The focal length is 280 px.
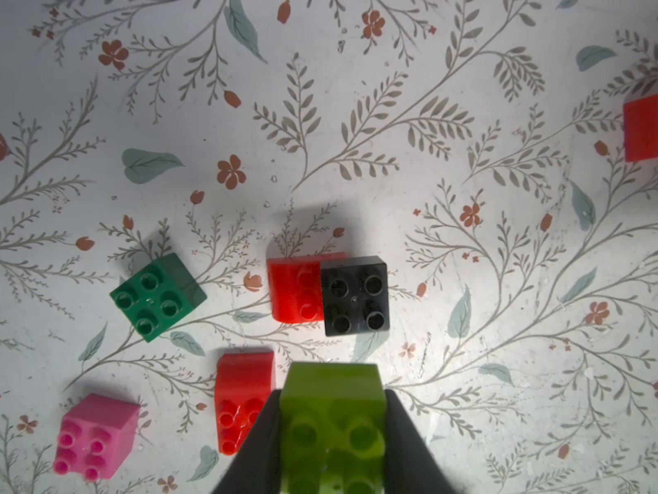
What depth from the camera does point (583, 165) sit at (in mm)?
163

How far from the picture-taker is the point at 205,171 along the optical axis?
0.509ft

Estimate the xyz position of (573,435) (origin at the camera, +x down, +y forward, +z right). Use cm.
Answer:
(12.2, 18.9, 16.8)

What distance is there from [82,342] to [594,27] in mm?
342

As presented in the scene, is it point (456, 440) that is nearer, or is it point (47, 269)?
point (47, 269)

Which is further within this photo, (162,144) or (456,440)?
(456,440)

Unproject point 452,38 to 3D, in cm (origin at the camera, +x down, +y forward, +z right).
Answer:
(-10.7, 15.1, 6.8)

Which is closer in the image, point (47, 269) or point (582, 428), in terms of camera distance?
point (47, 269)

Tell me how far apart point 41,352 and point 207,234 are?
4.79 inches

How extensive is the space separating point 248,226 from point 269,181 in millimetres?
27

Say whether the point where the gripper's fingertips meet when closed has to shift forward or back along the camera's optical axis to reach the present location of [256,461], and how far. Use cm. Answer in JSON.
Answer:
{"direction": "back", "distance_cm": 3.1}

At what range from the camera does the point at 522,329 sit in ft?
0.579

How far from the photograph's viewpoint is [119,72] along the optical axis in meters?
0.147

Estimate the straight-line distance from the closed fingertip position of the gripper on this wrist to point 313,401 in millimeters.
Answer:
19

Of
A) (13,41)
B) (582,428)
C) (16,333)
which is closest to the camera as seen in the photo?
(13,41)

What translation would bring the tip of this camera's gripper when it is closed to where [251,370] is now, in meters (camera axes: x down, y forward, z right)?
(0.017, 0.066, -0.046)

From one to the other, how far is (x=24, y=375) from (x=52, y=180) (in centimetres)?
11.2

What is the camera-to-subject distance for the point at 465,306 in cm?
17.3

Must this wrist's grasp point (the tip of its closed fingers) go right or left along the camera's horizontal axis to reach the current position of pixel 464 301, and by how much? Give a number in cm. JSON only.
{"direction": "right", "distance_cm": 8.4}

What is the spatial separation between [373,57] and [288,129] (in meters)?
0.059

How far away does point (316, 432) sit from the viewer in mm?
78

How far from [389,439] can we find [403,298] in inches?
3.98

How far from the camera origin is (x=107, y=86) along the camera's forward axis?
14.7cm

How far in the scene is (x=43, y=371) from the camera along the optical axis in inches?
6.58

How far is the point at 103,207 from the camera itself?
156 mm

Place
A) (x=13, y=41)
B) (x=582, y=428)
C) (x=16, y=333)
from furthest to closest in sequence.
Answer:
1. (x=582, y=428)
2. (x=16, y=333)
3. (x=13, y=41)

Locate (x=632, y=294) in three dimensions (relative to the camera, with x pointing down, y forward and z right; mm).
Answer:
(29, 176, 196)
